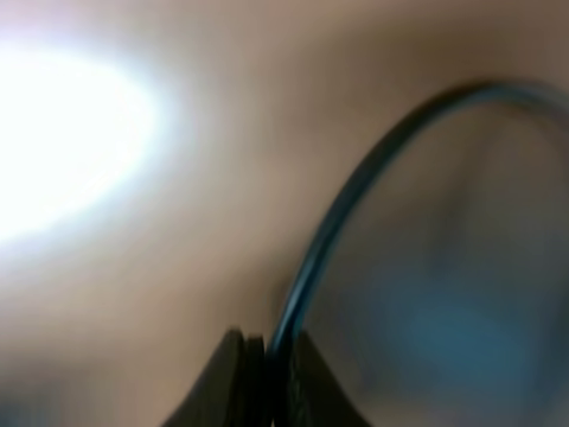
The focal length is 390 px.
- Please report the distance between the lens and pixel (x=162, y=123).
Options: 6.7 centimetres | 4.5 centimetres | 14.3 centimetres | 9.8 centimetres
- 9.8 centimetres
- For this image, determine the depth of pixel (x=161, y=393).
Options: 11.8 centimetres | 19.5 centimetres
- 11.8 centimetres
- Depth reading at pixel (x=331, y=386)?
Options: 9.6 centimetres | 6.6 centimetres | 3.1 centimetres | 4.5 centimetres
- 6.6 centimetres
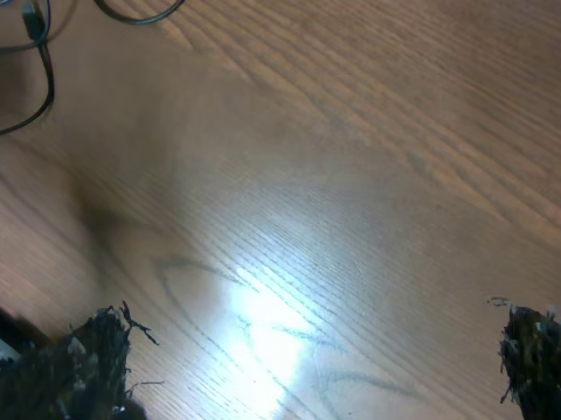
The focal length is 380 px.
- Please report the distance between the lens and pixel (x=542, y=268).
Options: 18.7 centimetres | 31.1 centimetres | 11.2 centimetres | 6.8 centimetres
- 31.1 centimetres
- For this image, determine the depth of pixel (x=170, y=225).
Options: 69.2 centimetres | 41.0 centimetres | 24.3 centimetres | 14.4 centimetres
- 41.0 centimetres
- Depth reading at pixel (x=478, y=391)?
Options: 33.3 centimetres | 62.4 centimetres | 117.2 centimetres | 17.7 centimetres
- 33.3 centimetres
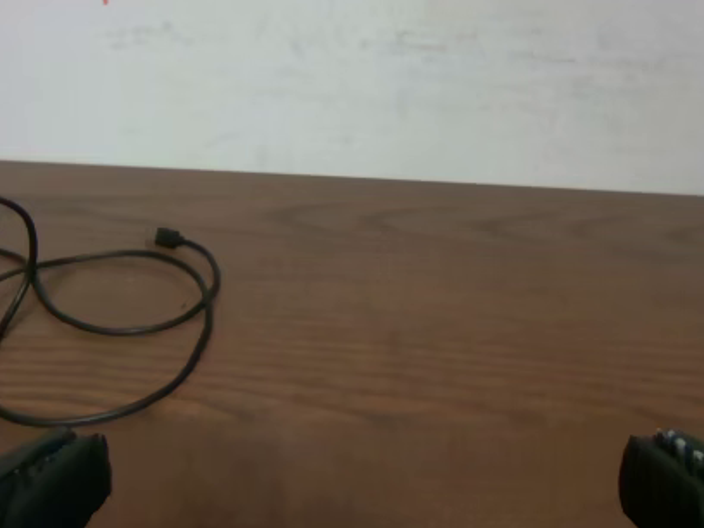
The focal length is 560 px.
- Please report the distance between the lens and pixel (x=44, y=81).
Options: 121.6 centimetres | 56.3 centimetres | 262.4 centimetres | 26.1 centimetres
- 56.3 centimetres
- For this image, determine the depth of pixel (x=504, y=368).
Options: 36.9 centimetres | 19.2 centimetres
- 36.9 centimetres
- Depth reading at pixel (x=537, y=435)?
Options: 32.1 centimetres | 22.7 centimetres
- 32.1 centimetres
